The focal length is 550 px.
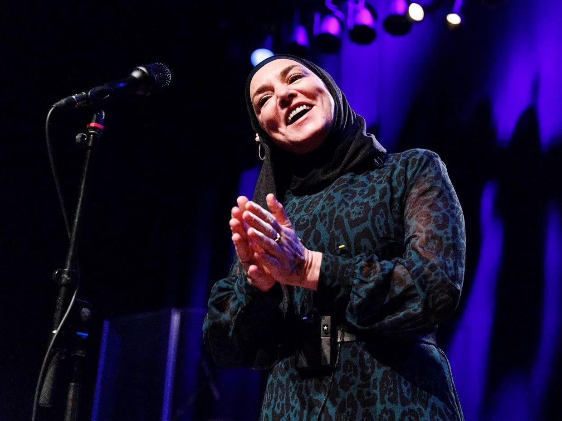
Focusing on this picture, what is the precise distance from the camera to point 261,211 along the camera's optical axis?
106 cm

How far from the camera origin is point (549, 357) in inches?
98.1

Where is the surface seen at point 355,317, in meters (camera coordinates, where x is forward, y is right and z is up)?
(1.09, 0.15, -0.21)

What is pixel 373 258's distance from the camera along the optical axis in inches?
44.8

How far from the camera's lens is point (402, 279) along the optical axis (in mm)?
1090

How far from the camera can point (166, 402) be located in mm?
3441

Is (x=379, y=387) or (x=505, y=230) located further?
(x=505, y=230)

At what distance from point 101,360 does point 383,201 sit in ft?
9.23

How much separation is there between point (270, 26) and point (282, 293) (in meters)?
3.13

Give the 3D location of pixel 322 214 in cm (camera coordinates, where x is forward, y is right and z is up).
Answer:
(138, 11, -1)

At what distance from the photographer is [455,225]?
1.18 m

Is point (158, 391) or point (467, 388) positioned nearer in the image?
point (467, 388)

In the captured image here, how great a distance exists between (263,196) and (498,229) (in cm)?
171

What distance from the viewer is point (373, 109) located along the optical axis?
3440mm

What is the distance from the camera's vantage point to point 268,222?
1.07 metres

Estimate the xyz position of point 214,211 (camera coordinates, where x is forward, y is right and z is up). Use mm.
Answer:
(4048, -489, -10)

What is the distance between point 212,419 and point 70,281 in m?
2.38

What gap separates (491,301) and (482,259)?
8.5 inches

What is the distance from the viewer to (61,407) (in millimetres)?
3217

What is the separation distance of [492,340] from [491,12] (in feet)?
6.08

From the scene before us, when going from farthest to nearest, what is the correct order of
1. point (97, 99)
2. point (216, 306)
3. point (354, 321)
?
point (97, 99), point (216, 306), point (354, 321)

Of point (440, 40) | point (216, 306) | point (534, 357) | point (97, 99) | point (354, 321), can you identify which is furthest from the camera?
point (440, 40)
